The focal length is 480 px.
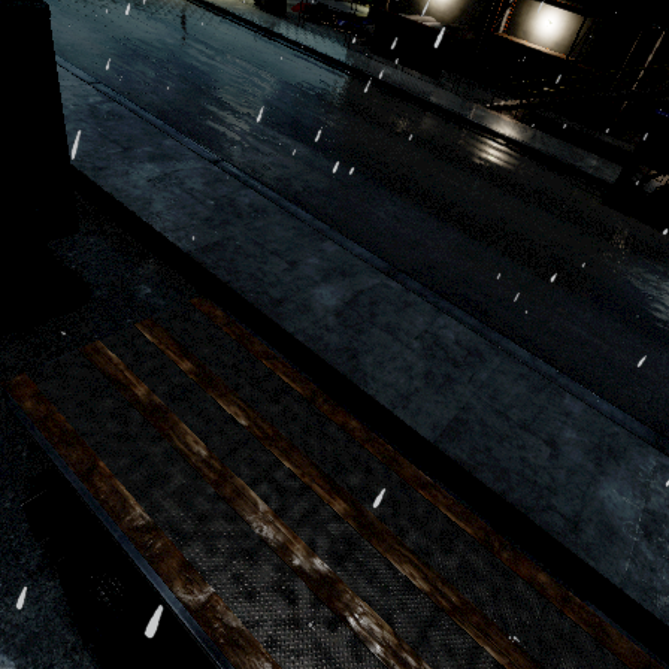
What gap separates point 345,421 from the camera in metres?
4.69

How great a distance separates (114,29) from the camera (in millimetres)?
17612

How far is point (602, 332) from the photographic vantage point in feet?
30.3

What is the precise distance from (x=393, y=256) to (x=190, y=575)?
7.42 metres

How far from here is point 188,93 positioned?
562 inches

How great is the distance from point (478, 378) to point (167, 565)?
16.5ft

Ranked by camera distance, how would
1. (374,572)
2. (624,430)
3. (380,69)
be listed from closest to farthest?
(374,572) < (624,430) < (380,69)

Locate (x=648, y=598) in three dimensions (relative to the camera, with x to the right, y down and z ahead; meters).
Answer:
(3.41, 2.82, 5.20)

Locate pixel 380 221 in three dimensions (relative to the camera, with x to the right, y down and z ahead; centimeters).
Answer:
(107, -264, 1074)

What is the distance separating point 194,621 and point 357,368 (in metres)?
4.00

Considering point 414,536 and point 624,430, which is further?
point 624,430

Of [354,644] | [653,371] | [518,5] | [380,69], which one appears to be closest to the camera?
[354,644]

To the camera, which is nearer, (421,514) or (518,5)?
(421,514)

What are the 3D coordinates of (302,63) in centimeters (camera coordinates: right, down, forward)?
(-135, -1173, 1974)

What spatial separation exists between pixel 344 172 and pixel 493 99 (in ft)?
39.7

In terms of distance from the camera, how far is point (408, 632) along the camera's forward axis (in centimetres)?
350

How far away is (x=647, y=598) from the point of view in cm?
520

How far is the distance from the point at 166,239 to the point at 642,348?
9.19 m

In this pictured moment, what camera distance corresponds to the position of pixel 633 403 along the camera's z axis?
785cm

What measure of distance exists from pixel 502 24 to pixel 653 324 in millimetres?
23229

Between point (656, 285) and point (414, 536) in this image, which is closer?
point (414, 536)

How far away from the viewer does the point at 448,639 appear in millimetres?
3511

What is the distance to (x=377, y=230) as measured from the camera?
410 inches
